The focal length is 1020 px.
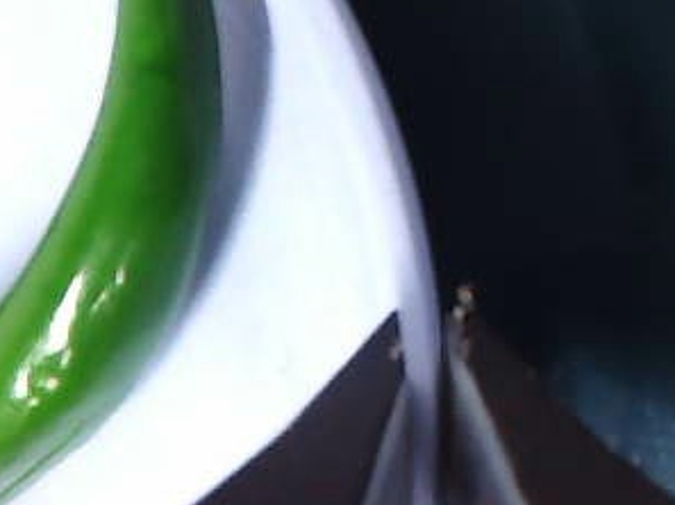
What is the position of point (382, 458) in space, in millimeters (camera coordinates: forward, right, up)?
(98, 4, -19)

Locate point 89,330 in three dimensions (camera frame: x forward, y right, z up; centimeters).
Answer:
(14.9, -3.4, -1.1)

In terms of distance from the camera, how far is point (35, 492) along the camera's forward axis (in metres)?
0.198

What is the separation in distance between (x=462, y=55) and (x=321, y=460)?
6.4cm

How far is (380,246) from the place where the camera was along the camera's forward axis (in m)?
0.141

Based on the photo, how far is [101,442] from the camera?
0.186m

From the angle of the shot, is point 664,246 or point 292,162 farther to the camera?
point 292,162

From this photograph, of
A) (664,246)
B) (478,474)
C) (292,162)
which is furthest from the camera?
(292,162)

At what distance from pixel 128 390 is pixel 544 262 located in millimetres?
67

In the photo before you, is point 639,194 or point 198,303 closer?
point 639,194

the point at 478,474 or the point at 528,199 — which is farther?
the point at 528,199

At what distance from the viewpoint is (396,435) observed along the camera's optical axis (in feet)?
0.347

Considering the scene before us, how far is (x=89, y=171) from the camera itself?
0.473ft

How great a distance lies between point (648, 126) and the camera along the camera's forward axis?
124mm

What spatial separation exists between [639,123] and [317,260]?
5.0cm

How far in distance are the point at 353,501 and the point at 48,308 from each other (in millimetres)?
76

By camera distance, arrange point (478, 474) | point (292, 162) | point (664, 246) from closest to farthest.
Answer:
point (478, 474) → point (664, 246) → point (292, 162)

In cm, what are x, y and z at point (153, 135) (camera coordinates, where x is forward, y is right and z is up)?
(13.9, -2.5, 1.6)

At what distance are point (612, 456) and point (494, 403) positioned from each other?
0.047ft

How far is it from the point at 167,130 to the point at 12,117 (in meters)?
0.053

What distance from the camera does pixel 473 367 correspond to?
0.113 m

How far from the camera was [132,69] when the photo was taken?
0.137m

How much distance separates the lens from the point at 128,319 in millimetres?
149
